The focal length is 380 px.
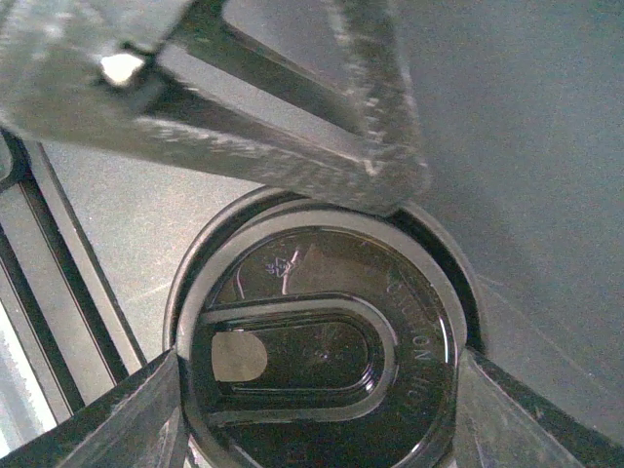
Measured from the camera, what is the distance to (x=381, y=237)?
0.277 feet

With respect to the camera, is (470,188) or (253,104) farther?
(470,188)

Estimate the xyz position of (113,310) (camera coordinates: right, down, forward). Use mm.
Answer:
(-104, 40, 202)

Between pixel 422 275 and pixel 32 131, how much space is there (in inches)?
3.01

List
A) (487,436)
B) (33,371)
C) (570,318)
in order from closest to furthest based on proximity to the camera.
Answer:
(487,436) < (570,318) < (33,371)

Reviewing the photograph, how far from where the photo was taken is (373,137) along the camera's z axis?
0.246 ft

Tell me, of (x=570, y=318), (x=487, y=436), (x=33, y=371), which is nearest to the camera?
(x=487, y=436)

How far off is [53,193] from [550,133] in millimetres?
261

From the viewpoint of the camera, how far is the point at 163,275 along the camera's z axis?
20.1 cm

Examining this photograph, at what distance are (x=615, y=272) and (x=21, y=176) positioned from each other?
1.020ft

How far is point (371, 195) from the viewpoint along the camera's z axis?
0.08 m

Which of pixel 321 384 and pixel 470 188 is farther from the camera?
pixel 470 188

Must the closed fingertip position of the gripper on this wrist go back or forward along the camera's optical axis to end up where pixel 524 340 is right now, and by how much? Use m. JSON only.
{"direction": "forward", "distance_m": 0.087}

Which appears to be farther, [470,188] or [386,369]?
[470,188]

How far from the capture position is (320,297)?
3.42 inches

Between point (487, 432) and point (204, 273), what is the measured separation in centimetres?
6.5

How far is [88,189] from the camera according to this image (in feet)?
0.68

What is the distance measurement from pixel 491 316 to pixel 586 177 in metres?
0.08

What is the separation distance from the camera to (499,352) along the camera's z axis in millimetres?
183

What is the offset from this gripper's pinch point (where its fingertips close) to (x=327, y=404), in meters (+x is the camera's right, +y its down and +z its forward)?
(0.002, 0.005, -0.009)

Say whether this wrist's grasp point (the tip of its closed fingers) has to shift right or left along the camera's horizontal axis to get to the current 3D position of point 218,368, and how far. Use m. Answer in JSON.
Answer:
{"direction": "left", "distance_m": 0.024}

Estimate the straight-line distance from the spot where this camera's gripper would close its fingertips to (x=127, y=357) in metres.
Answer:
0.15

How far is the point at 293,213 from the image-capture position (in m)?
0.09

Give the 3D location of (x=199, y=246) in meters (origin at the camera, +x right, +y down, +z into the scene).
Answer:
(-0.027, 0.003, 0.094)

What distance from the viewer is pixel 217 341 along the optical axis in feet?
0.29

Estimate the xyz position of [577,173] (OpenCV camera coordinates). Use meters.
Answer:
(0.130, -0.030, 0.182)

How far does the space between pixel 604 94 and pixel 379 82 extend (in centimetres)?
17.8
